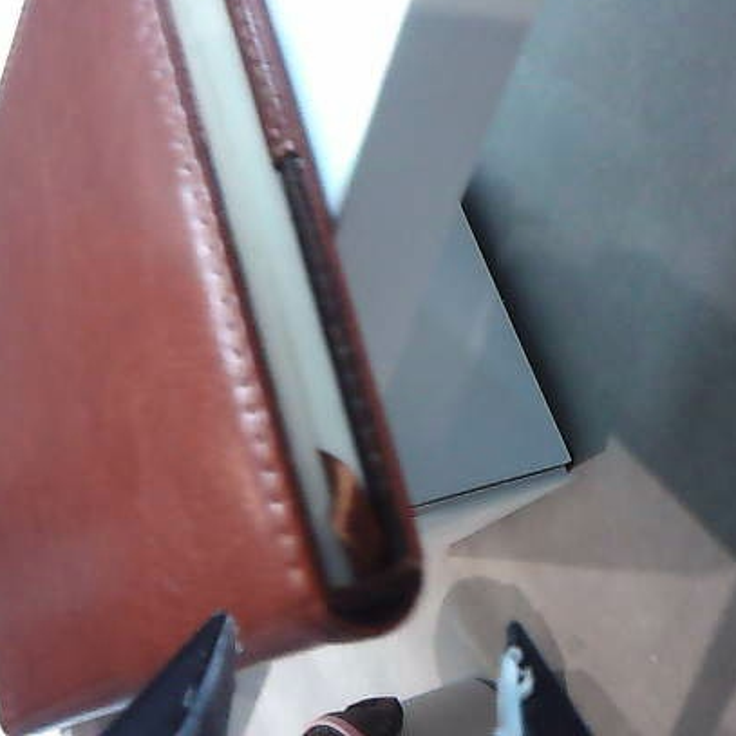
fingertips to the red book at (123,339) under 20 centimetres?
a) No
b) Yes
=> b
